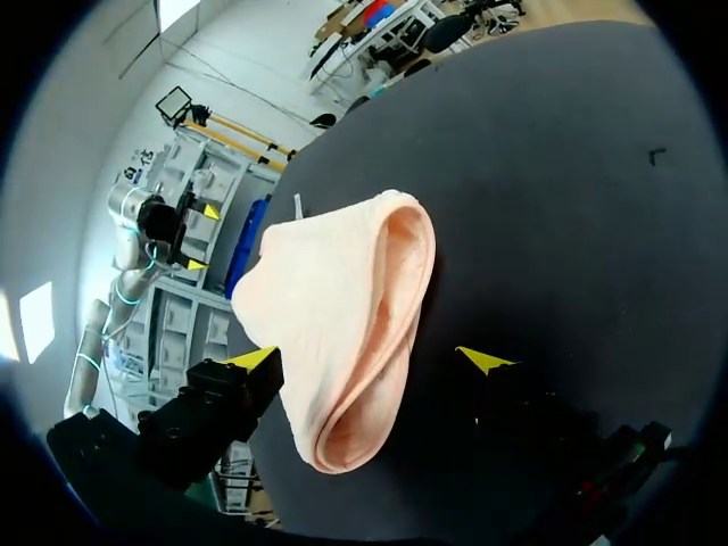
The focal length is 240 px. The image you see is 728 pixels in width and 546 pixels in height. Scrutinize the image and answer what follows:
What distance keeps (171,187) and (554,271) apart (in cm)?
218.5

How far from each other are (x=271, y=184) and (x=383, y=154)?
2.181 metres

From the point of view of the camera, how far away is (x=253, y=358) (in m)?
0.089

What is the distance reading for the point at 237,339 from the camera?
56.8 cm

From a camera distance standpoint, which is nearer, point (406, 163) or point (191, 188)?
point (406, 163)

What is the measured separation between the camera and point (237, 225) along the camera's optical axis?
2005mm

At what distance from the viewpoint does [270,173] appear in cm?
186.9

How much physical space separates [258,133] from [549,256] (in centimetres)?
244.1

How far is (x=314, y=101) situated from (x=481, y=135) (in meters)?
2.571

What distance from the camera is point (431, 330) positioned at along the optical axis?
0.138 meters

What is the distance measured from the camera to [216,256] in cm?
194.4

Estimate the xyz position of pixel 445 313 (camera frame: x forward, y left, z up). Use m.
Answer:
(0.135, -0.044, -0.025)

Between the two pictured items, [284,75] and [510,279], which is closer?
[510,279]

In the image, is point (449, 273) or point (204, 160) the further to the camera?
point (204, 160)

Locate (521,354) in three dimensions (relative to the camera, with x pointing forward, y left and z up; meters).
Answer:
(0.092, -0.072, -0.039)

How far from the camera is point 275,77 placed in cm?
169.9

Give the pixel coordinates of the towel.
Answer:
(340, 306)

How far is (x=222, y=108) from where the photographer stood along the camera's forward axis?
153.0cm
